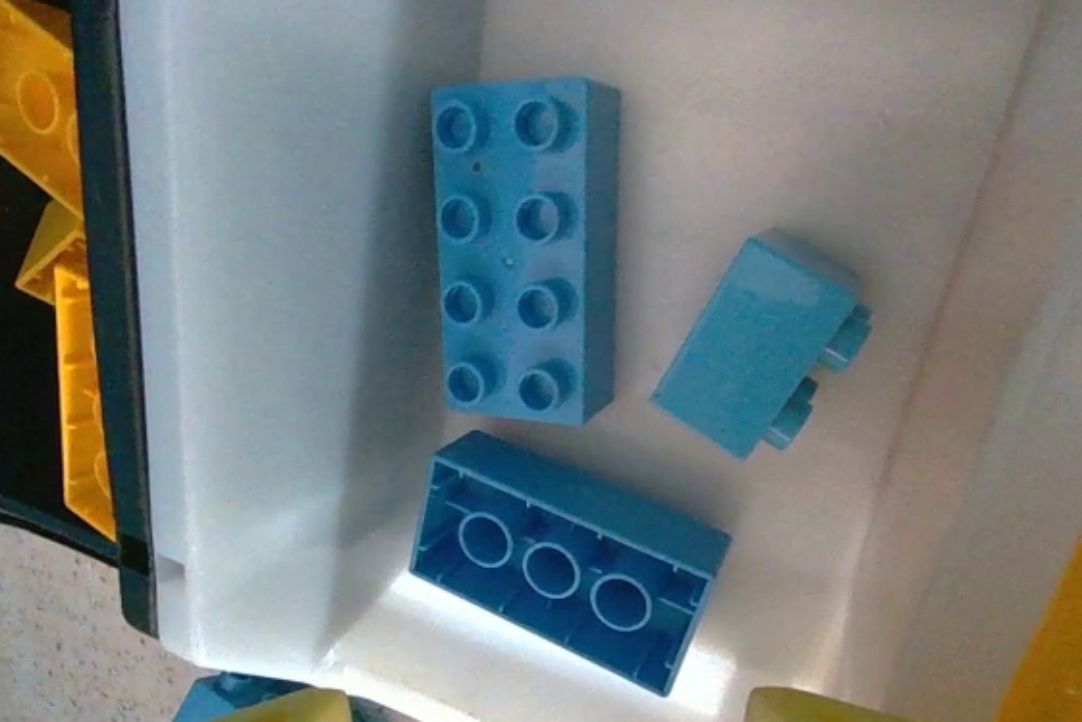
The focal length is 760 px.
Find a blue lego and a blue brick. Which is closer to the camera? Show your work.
Blue lego: at (600, 570), depth ≈ 15.2 cm
Blue brick: at (785, 315), depth ≈ 11.6 cm
Compare the depths: 11.6 < 15.2
Closer to the camera: blue brick
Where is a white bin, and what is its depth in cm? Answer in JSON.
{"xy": [947, 128], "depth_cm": 12.9}
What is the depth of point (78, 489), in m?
0.19
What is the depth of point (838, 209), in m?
0.14
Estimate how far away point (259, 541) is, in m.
0.14
